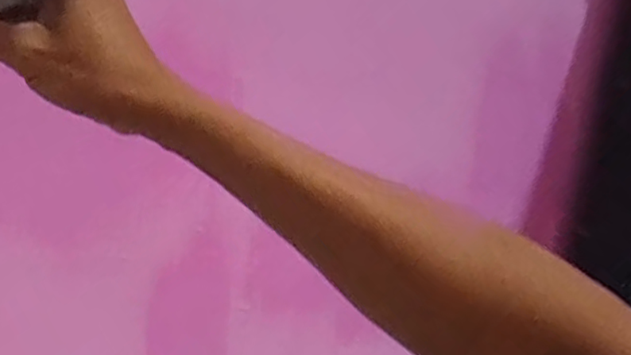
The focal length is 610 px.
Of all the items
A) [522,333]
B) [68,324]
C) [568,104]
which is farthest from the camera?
[568,104]

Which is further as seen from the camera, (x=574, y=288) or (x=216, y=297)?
(x=216, y=297)

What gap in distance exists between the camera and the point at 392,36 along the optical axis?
89.4 cm

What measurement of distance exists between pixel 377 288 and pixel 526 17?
1.794ft

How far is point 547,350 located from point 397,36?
68.5 cm

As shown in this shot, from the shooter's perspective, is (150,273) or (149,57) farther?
(150,273)

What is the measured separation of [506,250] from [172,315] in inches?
13.54

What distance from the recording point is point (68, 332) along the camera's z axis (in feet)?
1.565

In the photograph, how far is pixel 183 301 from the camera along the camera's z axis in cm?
53.0

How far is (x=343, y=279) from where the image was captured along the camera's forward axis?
298 mm

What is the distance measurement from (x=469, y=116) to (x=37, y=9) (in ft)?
2.217

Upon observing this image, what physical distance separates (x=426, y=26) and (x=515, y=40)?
0.130 metres

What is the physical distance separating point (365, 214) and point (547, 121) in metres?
0.557

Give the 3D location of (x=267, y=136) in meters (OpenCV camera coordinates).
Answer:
(-0.022, -0.019, 0.279)

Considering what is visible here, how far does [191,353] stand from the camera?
1.810 ft

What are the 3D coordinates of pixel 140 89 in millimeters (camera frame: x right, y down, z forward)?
(-81, -41, 274)

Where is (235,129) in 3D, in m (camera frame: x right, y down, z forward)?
(-0.037, -0.022, 0.275)

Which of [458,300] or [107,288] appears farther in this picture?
[107,288]

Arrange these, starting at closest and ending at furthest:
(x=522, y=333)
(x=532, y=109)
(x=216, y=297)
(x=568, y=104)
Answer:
(x=522, y=333), (x=216, y=297), (x=568, y=104), (x=532, y=109)

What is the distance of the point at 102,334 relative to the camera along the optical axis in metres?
0.495

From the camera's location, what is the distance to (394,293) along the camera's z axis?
286mm

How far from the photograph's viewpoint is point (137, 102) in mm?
277

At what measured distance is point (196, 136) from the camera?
0.928 feet
